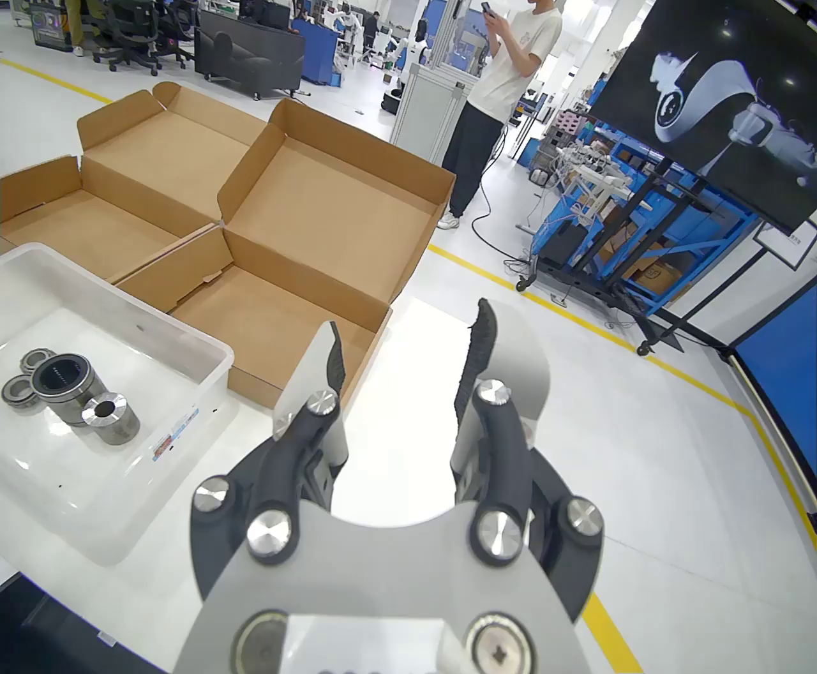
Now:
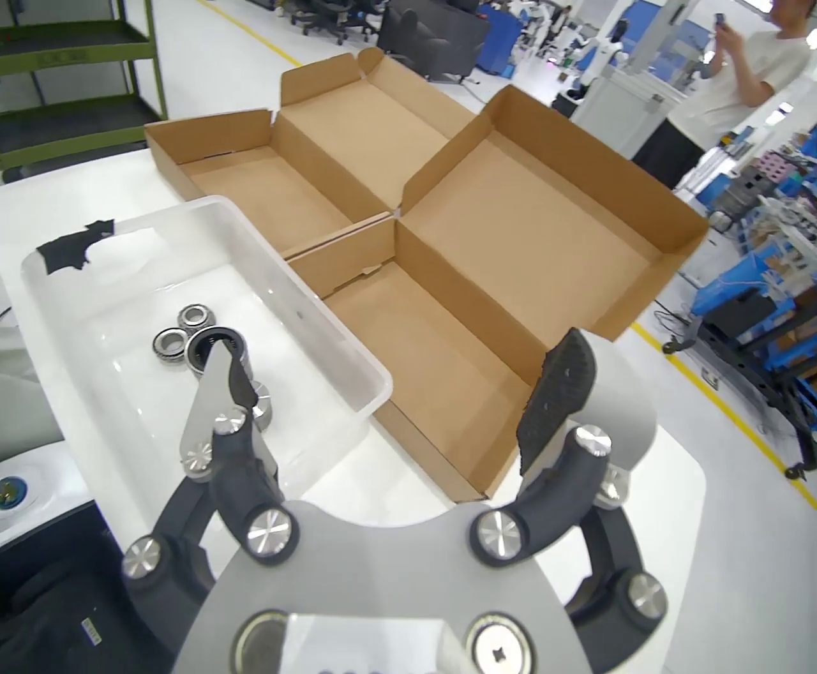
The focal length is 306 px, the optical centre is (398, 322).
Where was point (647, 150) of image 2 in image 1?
[459, 132]
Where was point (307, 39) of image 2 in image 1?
[116, 75]
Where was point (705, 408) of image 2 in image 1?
[564, 325]
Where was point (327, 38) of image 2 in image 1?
[139, 71]
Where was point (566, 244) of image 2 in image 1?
[369, 216]
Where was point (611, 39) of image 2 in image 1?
[416, 39]
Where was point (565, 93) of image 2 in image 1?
[390, 93]
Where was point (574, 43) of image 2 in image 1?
[389, 46]
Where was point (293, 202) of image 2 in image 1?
[117, 235]
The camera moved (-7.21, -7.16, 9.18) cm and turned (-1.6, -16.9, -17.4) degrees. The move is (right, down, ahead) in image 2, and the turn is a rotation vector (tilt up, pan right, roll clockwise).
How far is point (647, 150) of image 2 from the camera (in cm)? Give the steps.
Match in image 1: (459, 132)
Lens distortion: too large to triangulate
Estimated depth ≈ 155.1 cm
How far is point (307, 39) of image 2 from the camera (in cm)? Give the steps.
Match in image 1: (116, 75)
Lens distortion: too large to triangulate
Estimated depth ≈ 262.0 cm
